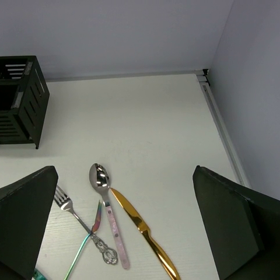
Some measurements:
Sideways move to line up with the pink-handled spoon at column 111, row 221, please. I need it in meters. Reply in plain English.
The horizontal offset in the image from the tool tip to the pink-handled spoon at column 111, row 221 is 0.024 meters left.
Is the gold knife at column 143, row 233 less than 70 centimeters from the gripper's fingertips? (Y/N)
Y
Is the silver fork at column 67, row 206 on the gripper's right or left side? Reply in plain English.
Compared with the jaws, the silver fork at column 67, row 206 is off to the left.
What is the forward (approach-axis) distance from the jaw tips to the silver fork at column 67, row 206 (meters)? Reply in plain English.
Only counting the approach direction, the silver fork at column 67, row 206 is forward of the fingertip plane by 0.121 meters.
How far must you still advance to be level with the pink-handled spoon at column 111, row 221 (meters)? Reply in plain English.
In the pointing direction, the distance still to close between the jaws and the pink-handled spoon at column 111, row 221 is 0.089 meters.
